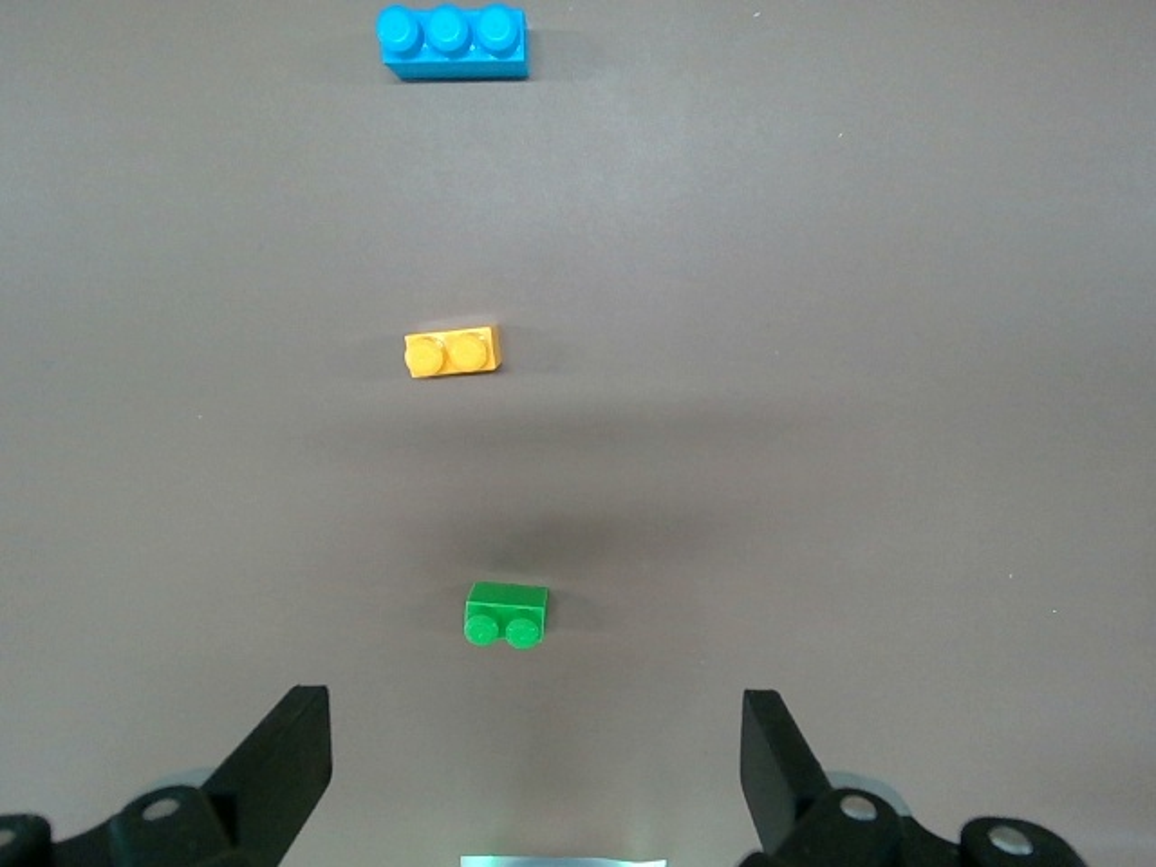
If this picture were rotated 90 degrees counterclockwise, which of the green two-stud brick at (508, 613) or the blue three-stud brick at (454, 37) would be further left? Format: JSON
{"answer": "the blue three-stud brick"}

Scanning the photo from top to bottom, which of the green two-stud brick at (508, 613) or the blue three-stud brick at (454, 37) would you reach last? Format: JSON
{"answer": "the green two-stud brick"}

